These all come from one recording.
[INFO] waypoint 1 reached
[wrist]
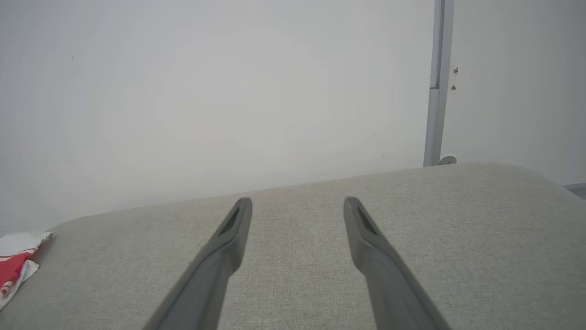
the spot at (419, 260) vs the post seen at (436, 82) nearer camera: the spot at (419, 260)
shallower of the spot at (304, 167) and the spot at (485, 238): the spot at (485, 238)
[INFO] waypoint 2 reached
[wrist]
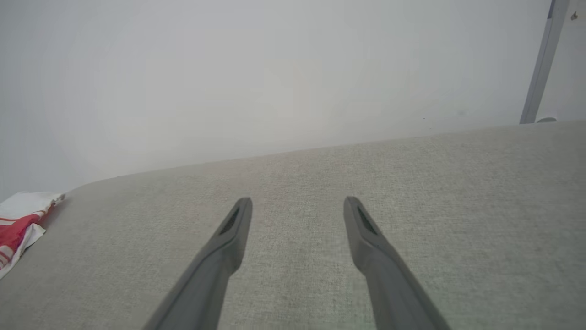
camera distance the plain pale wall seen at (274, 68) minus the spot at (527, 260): 28.9 centimeters
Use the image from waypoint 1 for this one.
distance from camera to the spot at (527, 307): 18.0 centimeters
